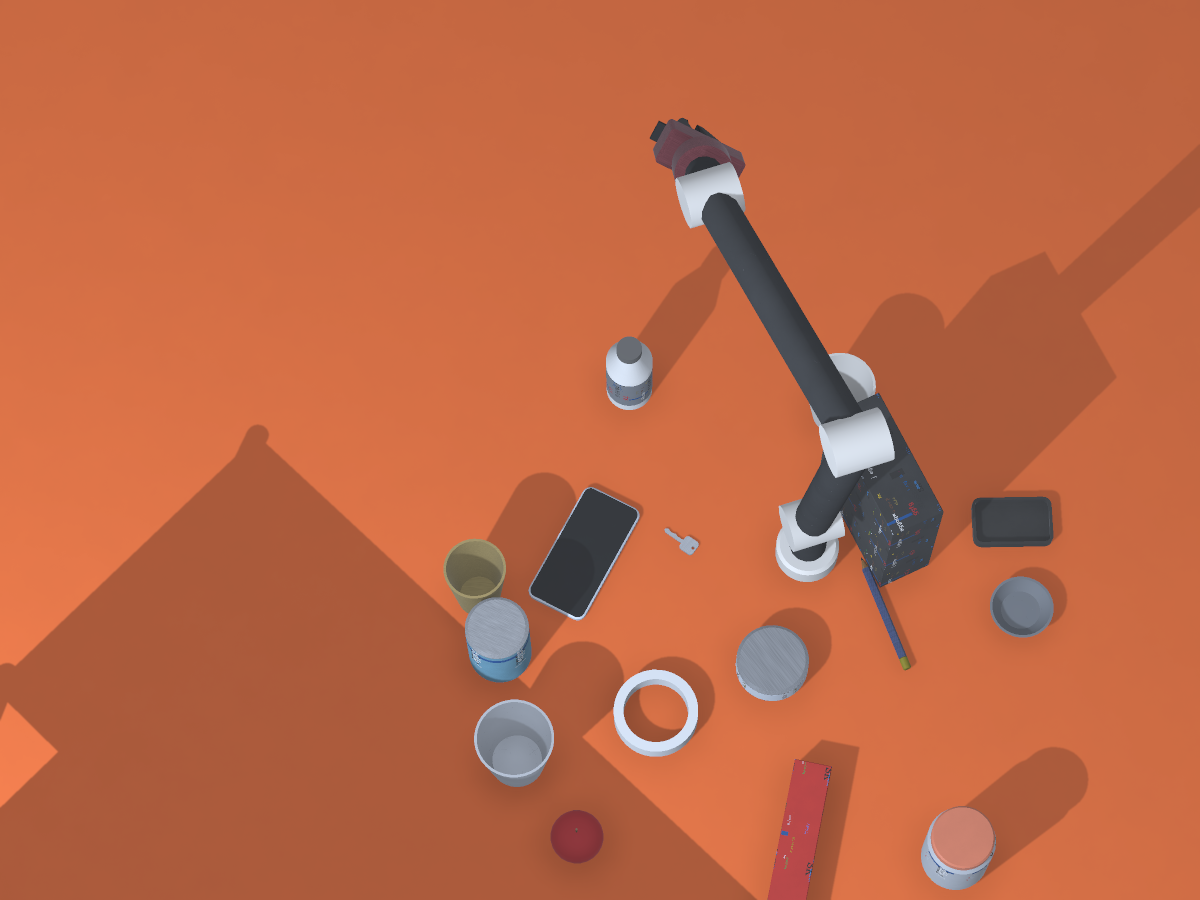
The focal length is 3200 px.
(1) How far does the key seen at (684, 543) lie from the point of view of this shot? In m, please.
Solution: I'd say 3.82 meters.
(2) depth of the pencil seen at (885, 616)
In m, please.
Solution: Close to 3.79 meters.
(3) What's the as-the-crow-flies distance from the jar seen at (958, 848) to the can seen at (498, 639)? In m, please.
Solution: Straight line: 0.57 meters.
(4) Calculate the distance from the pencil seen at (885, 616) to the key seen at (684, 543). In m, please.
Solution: Straight line: 0.25 meters.
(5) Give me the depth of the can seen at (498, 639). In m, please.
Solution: Maybe 3.68 meters.
